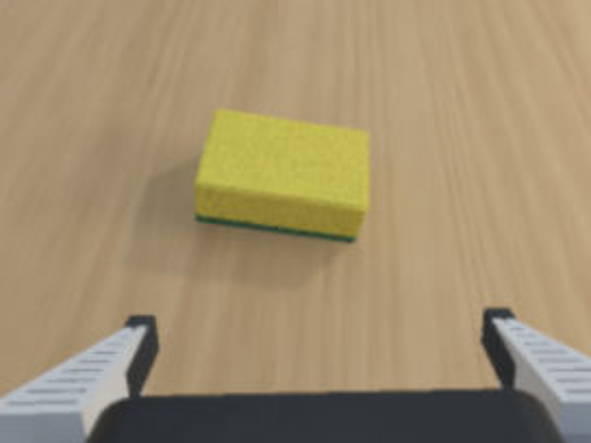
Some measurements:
Length of the straight line joining pixel (x=214, y=14) and the sponge located at (x=283, y=176) in cm? Number only.
21.3
So how far is pixel (x=42, y=342) from pixel (x=235, y=66) in cm? Number only.
23.7
Give me the range from the camera to pixel (x=111, y=85). Report lengths in cm. Number only.
38.9
Hey, which is nearer the camera, pixel (x=66, y=187) or pixel (x=235, y=66)?
pixel (x=66, y=187)
Could you work out the distance between pixel (x=66, y=187) and pixel (x=111, y=85) in cm? Number only.
9.3
Looking at this photo, would you say the sponge located at (x=283, y=176) is nearer to the camera than pixel (x=214, y=14)?
yes
